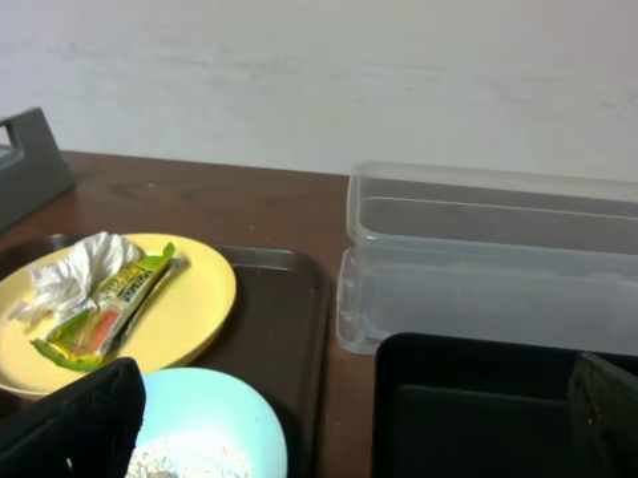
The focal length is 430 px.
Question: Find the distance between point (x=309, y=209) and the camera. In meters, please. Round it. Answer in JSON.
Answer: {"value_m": 0.52}

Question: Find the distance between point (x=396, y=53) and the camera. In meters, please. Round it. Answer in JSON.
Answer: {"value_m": 0.53}

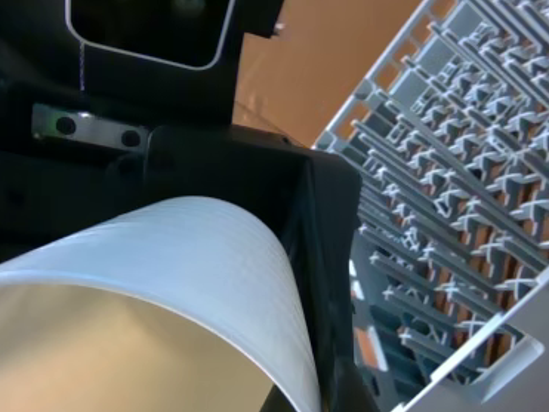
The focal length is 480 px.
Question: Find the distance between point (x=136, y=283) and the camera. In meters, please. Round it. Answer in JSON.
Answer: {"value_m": 0.07}

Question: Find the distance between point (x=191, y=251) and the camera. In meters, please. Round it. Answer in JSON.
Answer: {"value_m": 0.09}

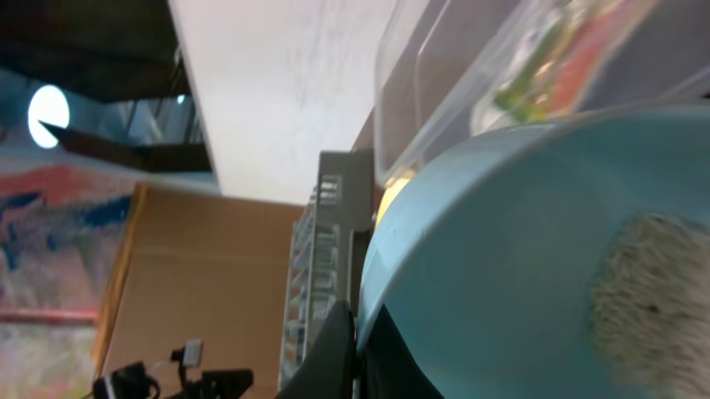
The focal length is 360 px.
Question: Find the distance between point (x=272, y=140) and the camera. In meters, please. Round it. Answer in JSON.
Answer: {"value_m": 0.87}

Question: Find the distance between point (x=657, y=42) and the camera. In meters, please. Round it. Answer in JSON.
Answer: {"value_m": 0.15}

